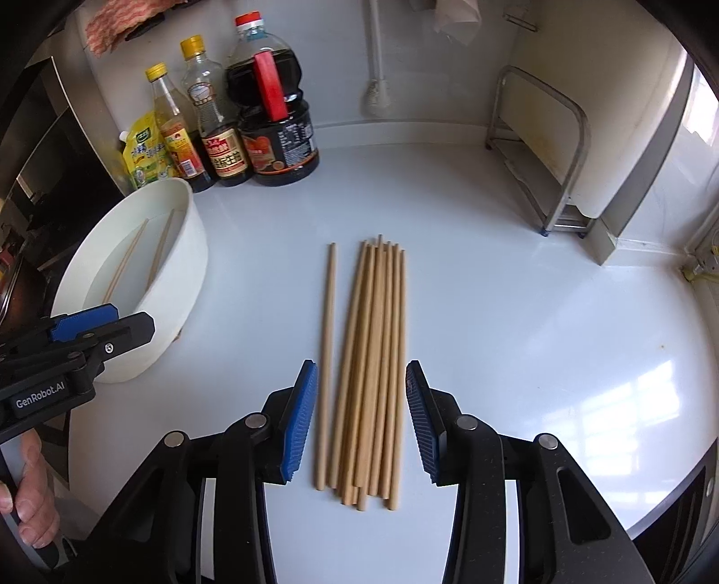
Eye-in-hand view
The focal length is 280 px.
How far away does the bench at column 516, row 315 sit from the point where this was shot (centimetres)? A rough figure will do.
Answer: ~23 centimetres
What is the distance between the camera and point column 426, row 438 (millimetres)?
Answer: ~78 millimetres
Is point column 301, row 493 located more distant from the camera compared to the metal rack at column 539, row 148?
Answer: no
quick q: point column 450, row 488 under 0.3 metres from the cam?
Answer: yes
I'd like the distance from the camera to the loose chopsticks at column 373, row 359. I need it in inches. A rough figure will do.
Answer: ~9 inches
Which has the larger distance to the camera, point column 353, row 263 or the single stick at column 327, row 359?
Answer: point column 353, row 263
